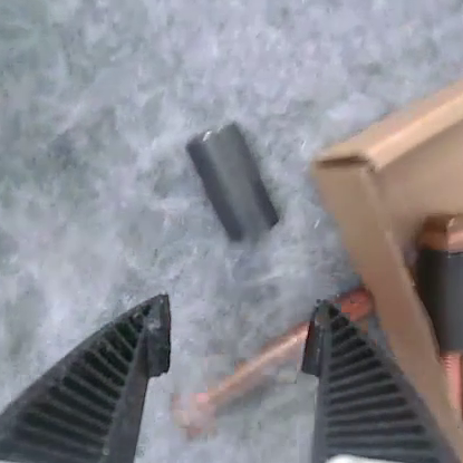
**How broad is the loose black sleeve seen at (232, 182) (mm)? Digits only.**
18

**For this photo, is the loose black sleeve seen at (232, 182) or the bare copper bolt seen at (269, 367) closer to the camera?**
loose black sleeve

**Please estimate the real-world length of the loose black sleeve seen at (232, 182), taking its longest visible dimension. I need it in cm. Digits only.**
3.7

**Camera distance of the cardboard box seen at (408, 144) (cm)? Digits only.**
13.5

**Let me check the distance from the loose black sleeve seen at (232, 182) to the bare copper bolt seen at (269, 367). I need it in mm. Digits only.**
70

